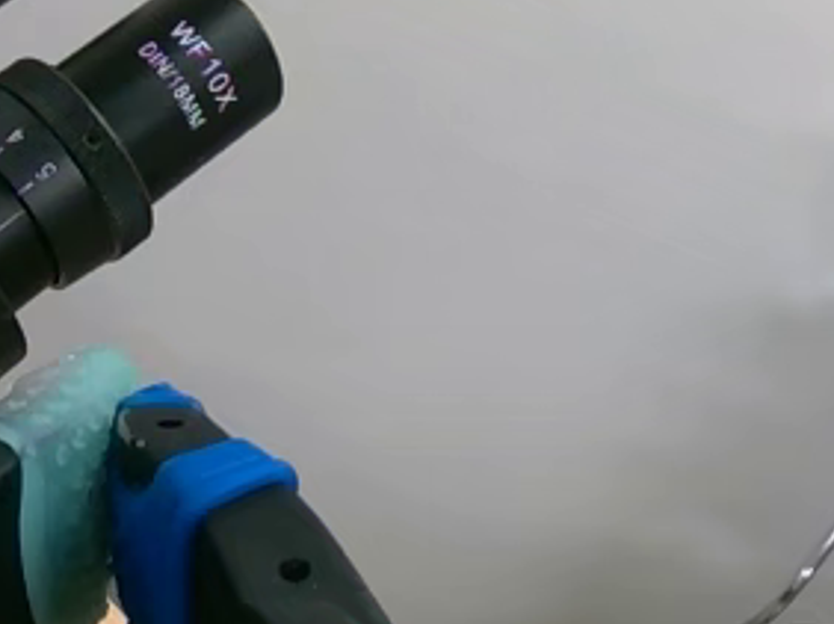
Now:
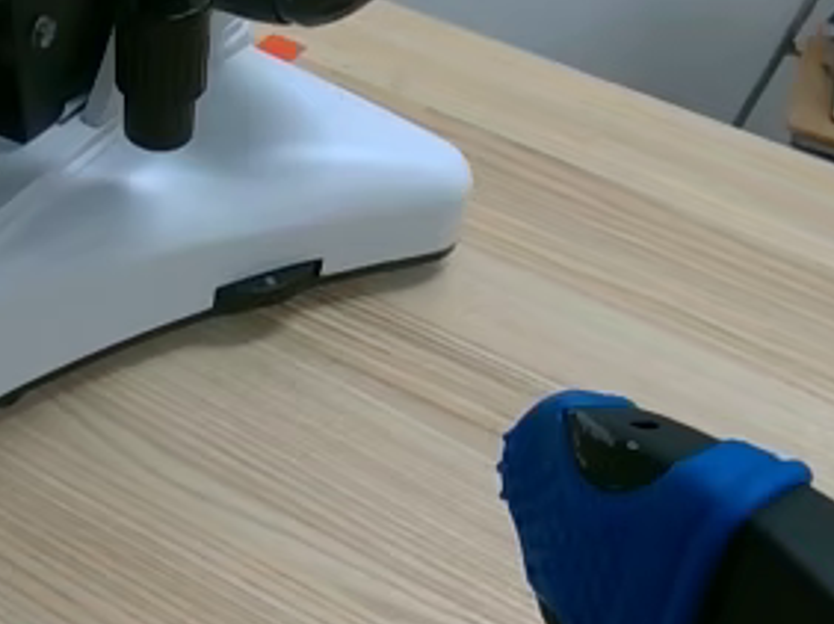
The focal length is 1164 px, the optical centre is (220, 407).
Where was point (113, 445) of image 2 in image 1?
out of view
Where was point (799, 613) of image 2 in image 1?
on the gripper
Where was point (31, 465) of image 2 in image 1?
out of view
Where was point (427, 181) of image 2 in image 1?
out of view
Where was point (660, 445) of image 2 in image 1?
on the gripper
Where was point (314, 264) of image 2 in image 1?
out of view
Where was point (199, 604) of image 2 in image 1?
out of view
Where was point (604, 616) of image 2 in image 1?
on the gripper
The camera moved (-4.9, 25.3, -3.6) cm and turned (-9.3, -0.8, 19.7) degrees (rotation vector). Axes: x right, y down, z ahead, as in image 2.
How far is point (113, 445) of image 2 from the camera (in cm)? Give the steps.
Match in image 1: out of view, so can't triangulate
Depth ≈ 38.3 cm
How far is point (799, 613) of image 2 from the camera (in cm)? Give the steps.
Match in image 1: it moves with the camera, so can't triangulate
Depth ≈ 8.7 cm
